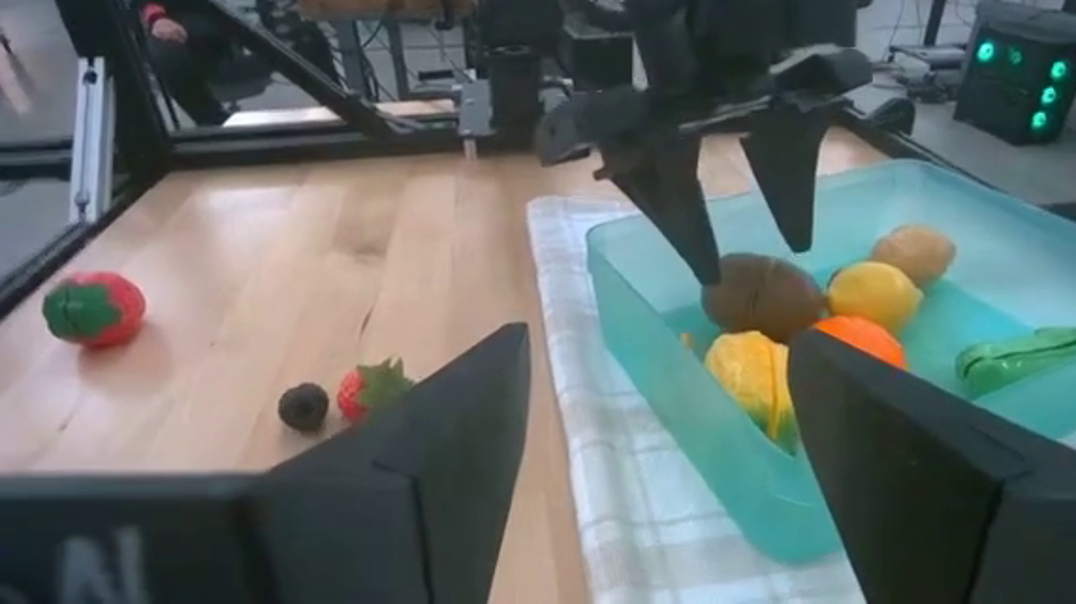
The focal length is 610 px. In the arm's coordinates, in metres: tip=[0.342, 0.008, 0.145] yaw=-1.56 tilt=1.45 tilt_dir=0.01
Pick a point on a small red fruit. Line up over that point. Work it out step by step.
Small red fruit: at (94, 305)
Where the gripper would land: below the image
Error right in the image ≈ -0.300 m
Error up in the image ≈ 0.200 m
Image right, in the arm's axes = (cos(yaw), sin(yaw)) = (cos(-1.56), sin(-1.56)) = (0.011, -1.000)
Image up, in the arm's axes = (-sin(yaw), cos(yaw)) = (1.000, 0.011)
Move = error right · image right + error up · image up = -0.300 · (0.011, -1.000) + 0.200 · (1.000, 0.011) = (0.197, 0.302) m
New position = tip + move = (0.342, 0.008) + (0.197, 0.302) = (0.539, 0.310) m
Distance to move = √(0.197² + 0.302²) = 0.361 m
Lined up already (within 0.02 m)? 0.361 ≥ 0.02, so no
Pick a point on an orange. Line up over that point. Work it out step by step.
Orange: at (854, 324)
Where the gripper would land: below the image
Error right in the image ≈ 0.115 m
Error up in the image ≈ 0.167 m
Image right, in the arm's axes = (cos(yaw), sin(yaw)) = (cos(-1.56), sin(-1.56)) = (0.011, -1.000)
Image up, in the arm's axes = (-sin(yaw), cos(yaw)) = (1.000, 0.011)
Move = error right · image right + error up · image up = 0.115 · (0.011, -1.000) + 0.167 · (1.000, 0.011) = (0.168, -0.113) m
New position = tip + move = (0.342, 0.008) + (0.168, -0.113) = (0.510, -0.105) m
Distance to move = √(0.168² + (-0.113)²) = 0.202 m
Lined up already (within 0.02 m)? 0.202 ≥ 0.02, so no
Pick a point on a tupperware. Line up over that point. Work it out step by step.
Tupperware: at (1043, 273)
Where the gripper would land: below the image
Error right in the image ≈ 0.250 m
Error up in the image ≈ 0.225 m
Image right, in the arm's axes = (cos(yaw), sin(yaw)) = (cos(-1.56), sin(-1.56)) = (0.011, -1.000)
Image up, in the arm's axes = (-sin(yaw), cos(yaw)) = (1.000, 0.011)
Move = error right · image right + error up · image up = 0.250 · (0.011, -1.000) + 0.225 · (1.000, 0.011) = (0.228, -0.248) m
New position = tip + move = (0.342, 0.008) + (0.228, -0.248) = (0.570, -0.240) m
Distance to move = √(0.228² + (-0.248)²) = 0.337 m
Lined up already (within 0.02 m)? 0.337 ≥ 0.02, so no
